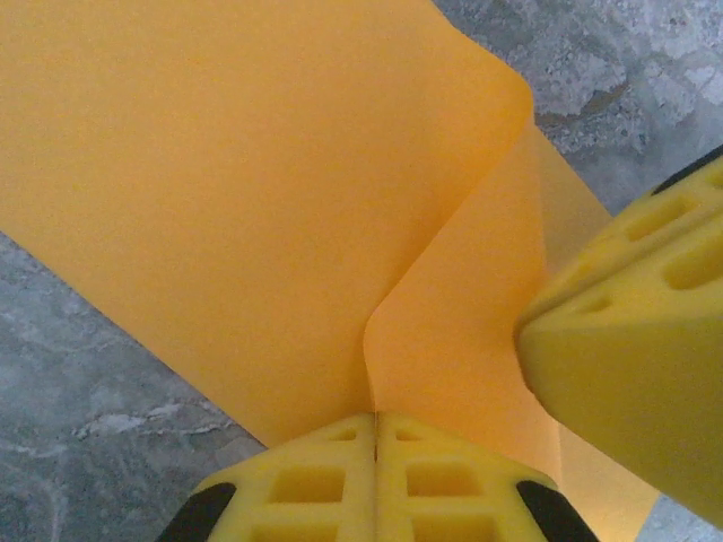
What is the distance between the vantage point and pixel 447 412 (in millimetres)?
99

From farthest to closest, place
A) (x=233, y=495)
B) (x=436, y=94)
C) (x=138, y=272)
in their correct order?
(x=436, y=94), (x=138, y=272), (x=233, y=495)

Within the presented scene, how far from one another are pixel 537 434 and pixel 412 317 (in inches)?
1.70

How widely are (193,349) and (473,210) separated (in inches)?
2.67

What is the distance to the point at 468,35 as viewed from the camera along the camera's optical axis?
0.350 ft

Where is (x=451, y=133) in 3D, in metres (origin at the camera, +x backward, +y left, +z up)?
(-0.103, -0.020, 0.032)

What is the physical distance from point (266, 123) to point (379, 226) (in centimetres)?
3.1

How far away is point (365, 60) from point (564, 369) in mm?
75

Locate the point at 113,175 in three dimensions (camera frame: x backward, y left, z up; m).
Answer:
(-0.080, 0.046, 0.018)

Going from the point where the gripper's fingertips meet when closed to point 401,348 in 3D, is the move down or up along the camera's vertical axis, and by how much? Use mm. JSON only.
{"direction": "up", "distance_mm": 18}

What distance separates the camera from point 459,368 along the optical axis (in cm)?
10.0

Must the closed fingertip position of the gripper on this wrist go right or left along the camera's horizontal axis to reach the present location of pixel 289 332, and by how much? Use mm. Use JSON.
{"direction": "left", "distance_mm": 17}

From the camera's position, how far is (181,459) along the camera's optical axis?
8.3 cm

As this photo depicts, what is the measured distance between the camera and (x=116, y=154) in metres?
0.080

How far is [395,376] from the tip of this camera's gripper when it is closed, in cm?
1.4

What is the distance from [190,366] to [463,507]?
0.055m

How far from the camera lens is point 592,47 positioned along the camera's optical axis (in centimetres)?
11.9

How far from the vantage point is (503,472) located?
65mm

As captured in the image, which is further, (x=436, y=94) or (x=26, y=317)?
(x=436, y=94)

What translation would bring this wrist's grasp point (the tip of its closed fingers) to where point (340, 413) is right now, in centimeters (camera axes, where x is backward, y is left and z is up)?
(0.0, 0.7, 0.5)

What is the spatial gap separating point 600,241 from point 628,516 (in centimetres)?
8.5

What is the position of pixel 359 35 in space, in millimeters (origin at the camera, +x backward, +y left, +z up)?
(-97, 2, 52)

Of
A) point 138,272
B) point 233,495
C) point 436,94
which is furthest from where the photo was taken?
point 436,94

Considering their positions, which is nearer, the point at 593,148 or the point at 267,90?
the point at 267,90

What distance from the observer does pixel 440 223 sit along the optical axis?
101 millimetres

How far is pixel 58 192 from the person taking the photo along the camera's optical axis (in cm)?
7.8

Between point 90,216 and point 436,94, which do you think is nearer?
point 90,216
